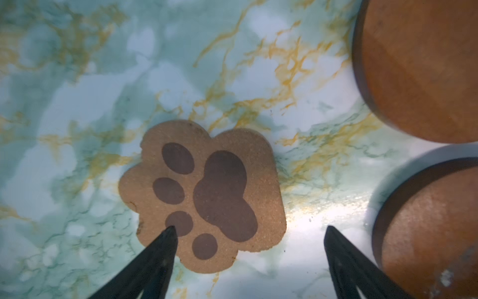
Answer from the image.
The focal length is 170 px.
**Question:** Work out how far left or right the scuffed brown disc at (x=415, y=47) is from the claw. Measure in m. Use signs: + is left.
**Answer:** -0.087

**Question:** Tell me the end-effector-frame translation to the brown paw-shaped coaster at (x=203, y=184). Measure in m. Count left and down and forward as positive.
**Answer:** [0.032, -0.006, 0.034]

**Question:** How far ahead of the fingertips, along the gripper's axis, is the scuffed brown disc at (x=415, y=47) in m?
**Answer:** 0.034

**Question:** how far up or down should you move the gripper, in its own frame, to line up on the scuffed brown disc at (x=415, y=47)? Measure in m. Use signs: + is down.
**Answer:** -0.088

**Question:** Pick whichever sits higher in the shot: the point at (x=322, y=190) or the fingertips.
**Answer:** the point at (x=322, y=190)

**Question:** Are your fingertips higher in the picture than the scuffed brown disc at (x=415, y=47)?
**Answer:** no

